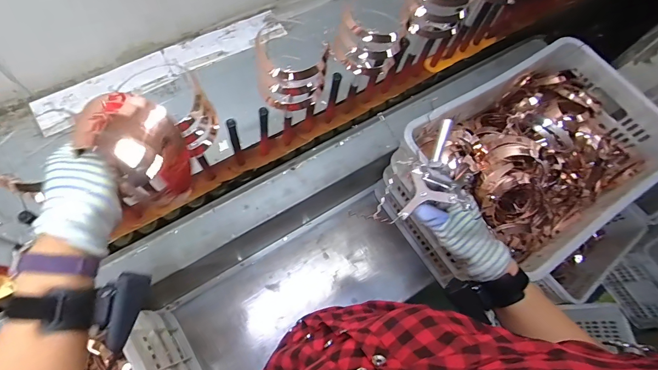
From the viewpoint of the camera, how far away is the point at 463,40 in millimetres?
834

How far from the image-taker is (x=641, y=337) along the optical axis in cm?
133.6

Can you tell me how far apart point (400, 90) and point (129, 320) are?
0.712 meters

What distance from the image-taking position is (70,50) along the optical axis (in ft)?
2.261

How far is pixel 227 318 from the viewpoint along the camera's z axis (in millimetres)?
750

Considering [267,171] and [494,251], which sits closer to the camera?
[494,251]

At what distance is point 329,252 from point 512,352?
1.898 ft

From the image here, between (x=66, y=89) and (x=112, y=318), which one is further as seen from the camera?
(x=66, y=89)

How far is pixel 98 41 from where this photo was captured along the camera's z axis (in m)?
0.708

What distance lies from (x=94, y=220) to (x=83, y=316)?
85 millimetres

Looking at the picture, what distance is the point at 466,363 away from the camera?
27.0 cm

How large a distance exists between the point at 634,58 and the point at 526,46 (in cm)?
22.8

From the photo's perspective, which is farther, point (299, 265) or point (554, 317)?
point (299, 265)

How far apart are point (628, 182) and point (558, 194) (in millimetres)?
170

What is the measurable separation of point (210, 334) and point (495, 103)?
32.88 inches

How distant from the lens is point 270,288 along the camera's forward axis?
2.555ft

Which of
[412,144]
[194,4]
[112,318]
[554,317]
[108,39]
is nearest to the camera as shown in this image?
[112,318]

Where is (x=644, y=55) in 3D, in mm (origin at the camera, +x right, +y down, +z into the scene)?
(676, -276, 763)

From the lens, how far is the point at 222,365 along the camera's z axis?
2.354ft

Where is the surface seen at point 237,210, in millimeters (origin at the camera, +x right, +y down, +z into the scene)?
(-185, 51, 673)

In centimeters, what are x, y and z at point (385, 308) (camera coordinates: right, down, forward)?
(8.7, 19.1, 52.2)

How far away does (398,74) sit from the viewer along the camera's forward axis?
77.4cm

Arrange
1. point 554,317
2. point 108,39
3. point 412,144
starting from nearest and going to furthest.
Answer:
1. point 554,317
2. point 412,144
3. point 108,39
